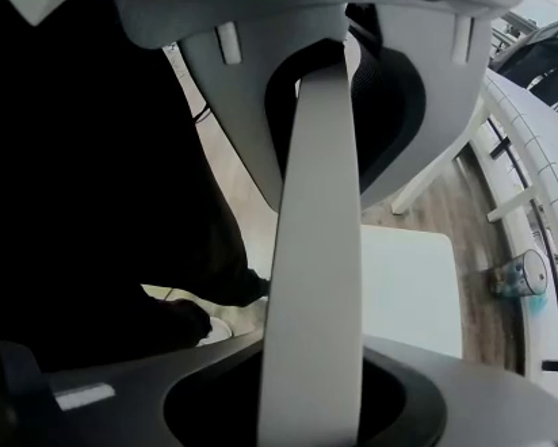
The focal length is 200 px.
1. By what amount is the point at (440,165) deeper than the point at (232,114) (cm)? No need to be exact. Use a full sentence.
The depth of the point at (440,165) exceeds that of the point at (232,114) by 50 centimeters.
2. the depth at the point at (420,156) (cm)? No need to be exact. Use a full sentence.
The estimated depth of the point at (420,156) from the camera is 7 centimeters.
3. For this image, determine the depth of the point at (331,157). In cm, please. No need to be exact. Use a full sentence.
Along the camera's viewing axis, the point at (331,157) is 6 centimeters out.
4. What's the distance from my viewpoint to the point at (233,169) (cm)? No need to be exact. Use a full sentence.
From the lens, the point at (233,169) is about 109 centimeters away.
5. What is the distance between the camera and the point at (434,174) (cm)? No need to be exact. Use a full sentence.
Judging by eye, the point at (434,174) is 61 centimeters from the camera.
6. How far into the scene is the point at (481,344), counting from the camera (cm)? No need to be exact. Use a full sentence.
From the lens, the point at (481,344) is about 61 centimeters away.
7. Distance, the point at (232,114) to the point at (233,169) (cm)? No need to be exact. Use a full sentence.
Between the point at (232,114) and the point at (233,169), the distance is 108 centimeters.
